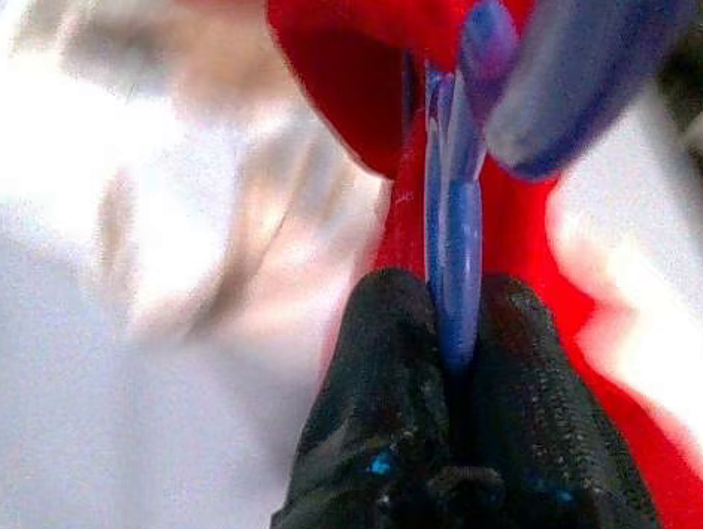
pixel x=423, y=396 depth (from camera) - 63 mm
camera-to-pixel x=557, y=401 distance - 61 mm
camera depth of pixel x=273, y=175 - 268 mm
